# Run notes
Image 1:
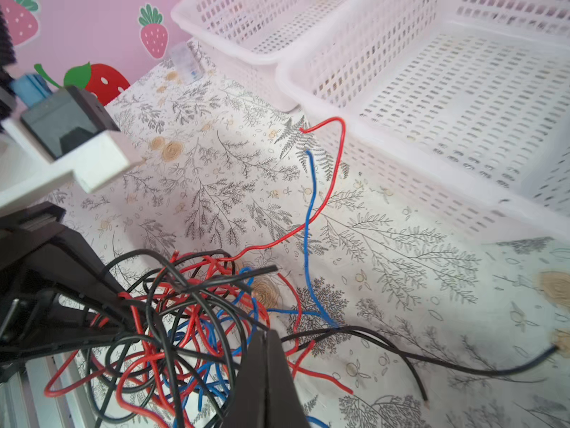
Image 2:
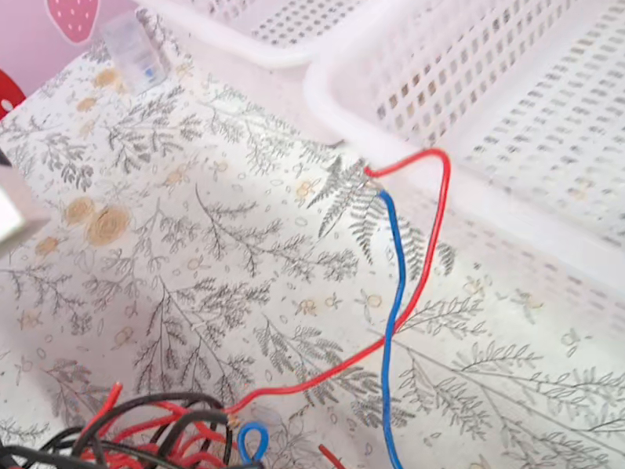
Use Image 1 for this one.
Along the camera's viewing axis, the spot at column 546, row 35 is 31.3 cm out.
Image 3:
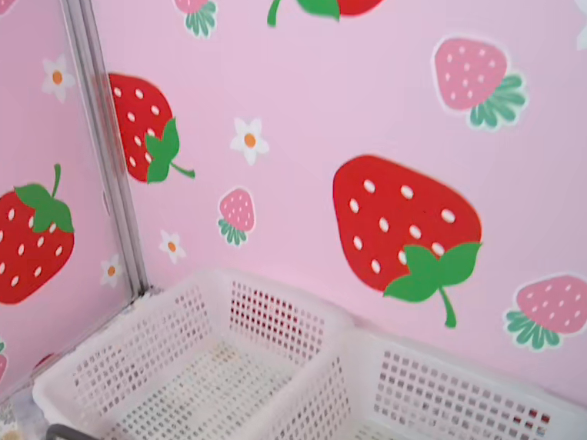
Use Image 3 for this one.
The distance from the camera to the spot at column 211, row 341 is 78.9 cm.
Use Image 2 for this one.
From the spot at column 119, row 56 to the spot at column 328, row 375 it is 39.5 cm.
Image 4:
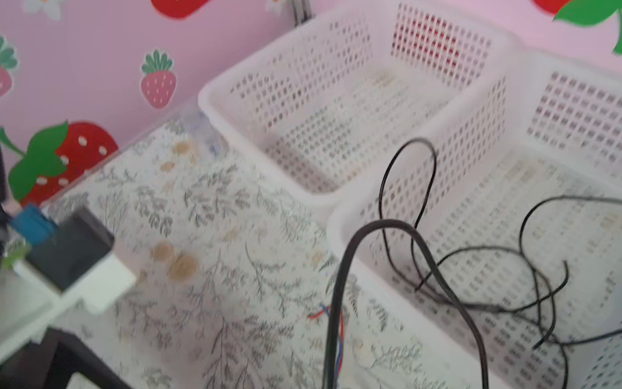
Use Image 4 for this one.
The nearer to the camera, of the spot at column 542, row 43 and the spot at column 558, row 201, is the spot at column 558, row 201.
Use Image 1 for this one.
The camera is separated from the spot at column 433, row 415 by 18.7 cm.
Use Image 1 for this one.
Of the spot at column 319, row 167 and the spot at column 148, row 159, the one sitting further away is the spot at column 148, row 159.
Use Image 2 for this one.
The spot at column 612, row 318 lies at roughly 23.6 cm from the camera.
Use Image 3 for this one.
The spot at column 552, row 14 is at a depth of 53.2 cm.
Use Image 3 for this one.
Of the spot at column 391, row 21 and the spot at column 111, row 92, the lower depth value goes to the spot at column 391, row 21.
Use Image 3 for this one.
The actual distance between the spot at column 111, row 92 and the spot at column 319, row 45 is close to 37.5 cm.
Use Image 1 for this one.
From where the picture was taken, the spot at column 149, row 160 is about 36.3 cm away.
